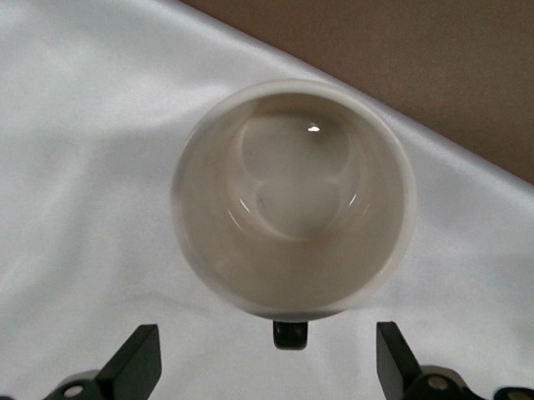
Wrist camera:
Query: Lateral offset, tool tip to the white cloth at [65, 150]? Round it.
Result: About 0.13 m left.
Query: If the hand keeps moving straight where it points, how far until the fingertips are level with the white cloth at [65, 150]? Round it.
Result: Looks like 0.08 m.
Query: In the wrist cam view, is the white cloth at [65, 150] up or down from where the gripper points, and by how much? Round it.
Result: Should be 0.08 m up.
